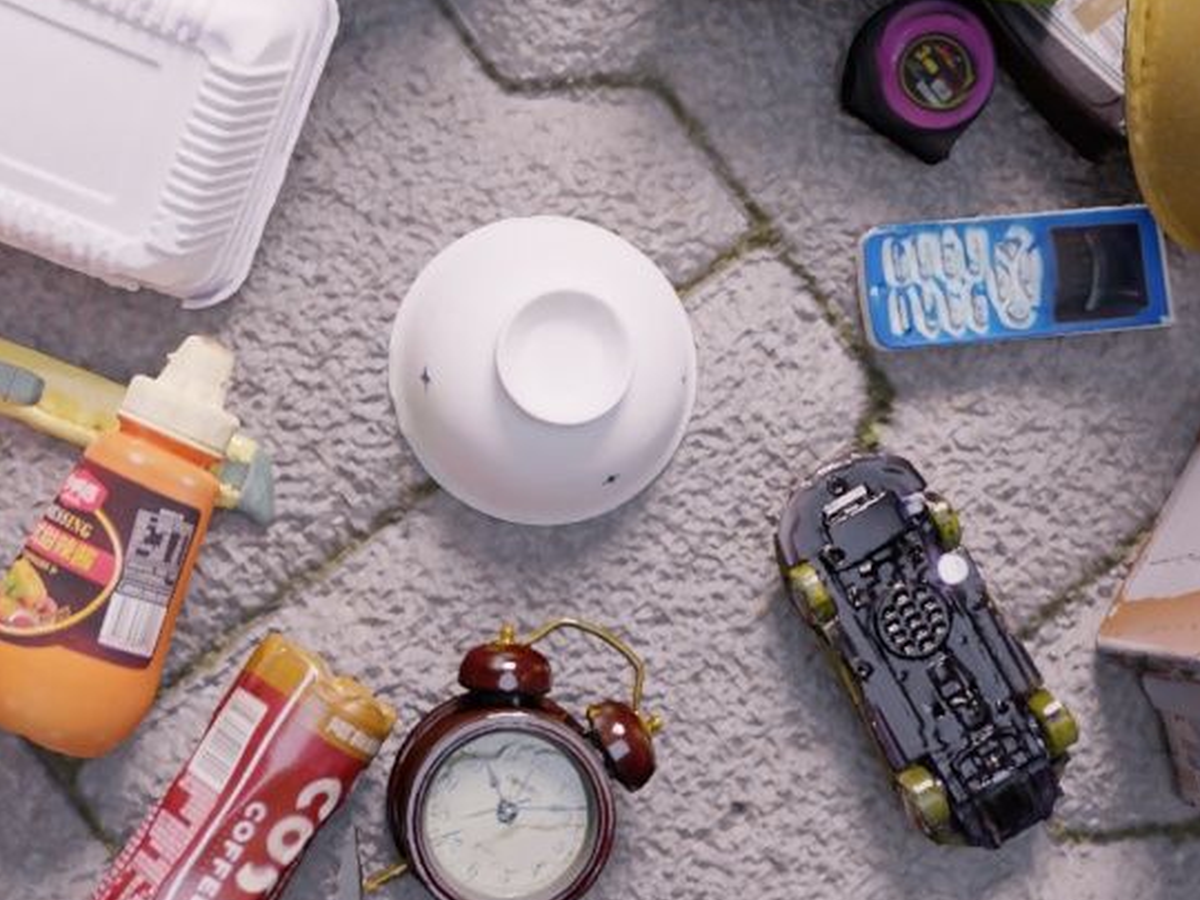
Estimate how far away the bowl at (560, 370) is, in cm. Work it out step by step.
Opposite edges: (541, 215), (541, 526)
True size ≈ 11.4 cm
Apparent size = 526 − 215 = 311 px
Focal length ≈ 2040 px
Depth = focal length × true size / apparent size = 2040 × 11.4 / 311 = 74.8 cm
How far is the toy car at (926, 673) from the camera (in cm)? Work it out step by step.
Opposite edges: (823, 468), (1031, 828)
True size ≈ 15.6 cm
Apparent size = √((1031 − 823)² + (828 − 468)²) = 416 px
Depth = focal length × true size / apparent size = 2040 × 15.6 / 416 = 76.5 cm
